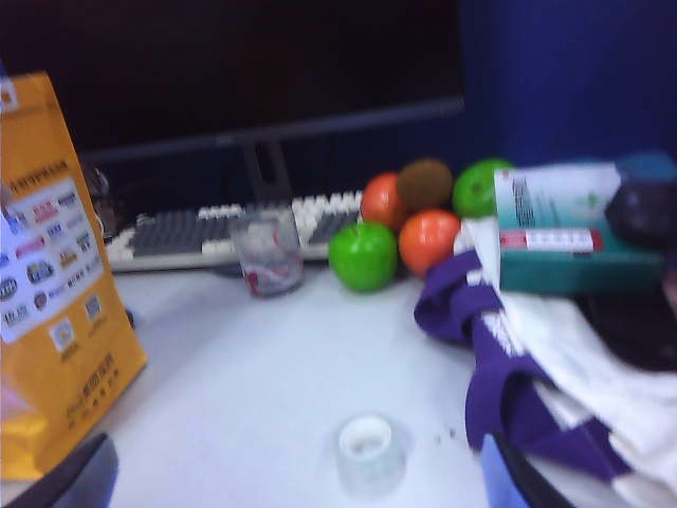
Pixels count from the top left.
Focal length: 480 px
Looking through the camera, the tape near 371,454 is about 32.7 centimetres away.
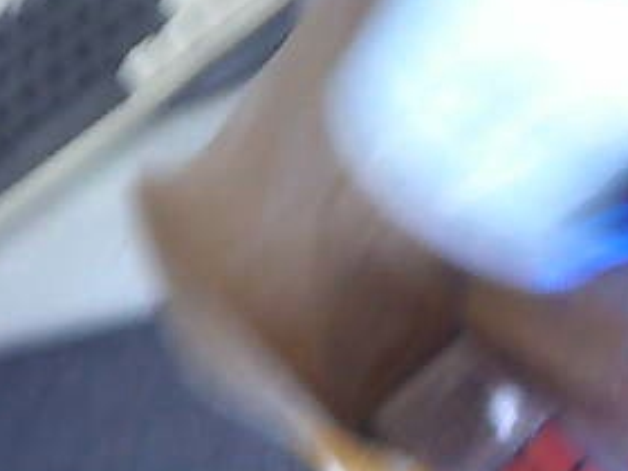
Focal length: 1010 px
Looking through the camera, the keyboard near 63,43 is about 57.7 centimetres away.
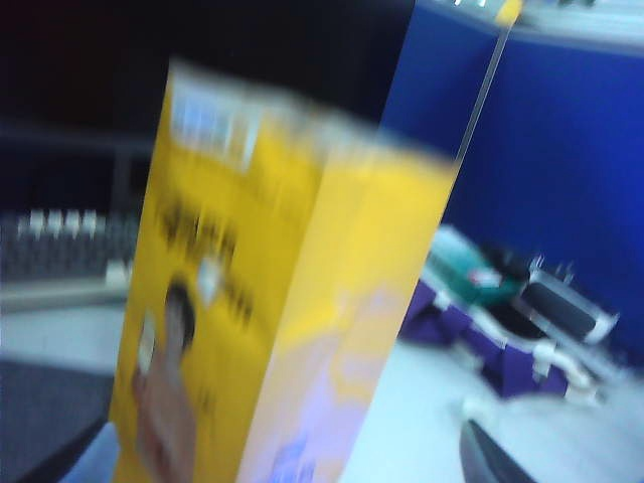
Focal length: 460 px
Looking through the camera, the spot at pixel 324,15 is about 55.2 centimetres away.
